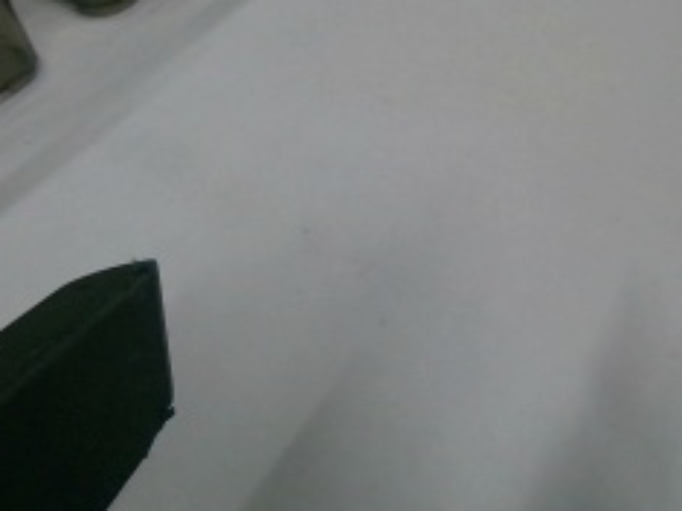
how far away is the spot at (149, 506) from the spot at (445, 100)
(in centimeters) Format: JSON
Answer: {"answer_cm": 12.9}
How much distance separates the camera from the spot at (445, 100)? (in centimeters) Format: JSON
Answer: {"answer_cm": 18.3}
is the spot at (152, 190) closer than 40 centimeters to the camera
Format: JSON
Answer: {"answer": true}
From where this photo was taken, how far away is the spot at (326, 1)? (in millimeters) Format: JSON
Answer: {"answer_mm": 212}
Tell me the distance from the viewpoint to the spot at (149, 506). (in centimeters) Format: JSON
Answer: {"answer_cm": 12.2}
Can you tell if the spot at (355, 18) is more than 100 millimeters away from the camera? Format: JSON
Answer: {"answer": true}
